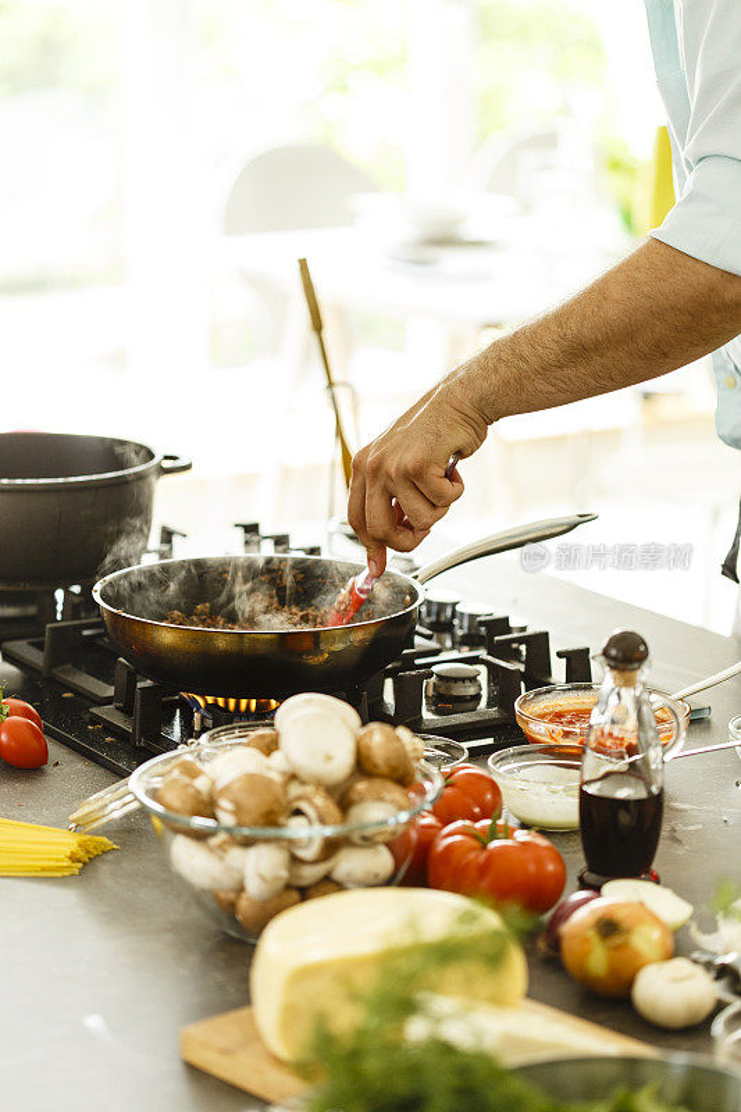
the oil bottle at (622, 769) measured width: 0.06 meters
the cheese wedge at (359, 952) depth (from camera): 1.39 meters
depth of the glass bowl at (238, 838): 1.54 meters
the oil bottle at (622, 769) length estimate: 0.18 meters
